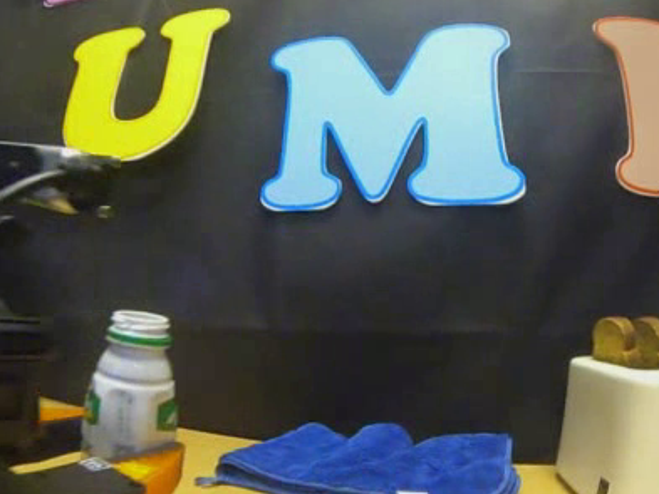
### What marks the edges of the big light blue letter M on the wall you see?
A darker blue outline

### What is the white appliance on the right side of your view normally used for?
Toasting bread

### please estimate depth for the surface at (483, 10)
72.8 cm

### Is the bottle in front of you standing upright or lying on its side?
Standing upright

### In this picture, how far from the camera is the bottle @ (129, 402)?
26.2 cm

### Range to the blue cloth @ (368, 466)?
49.3 cm

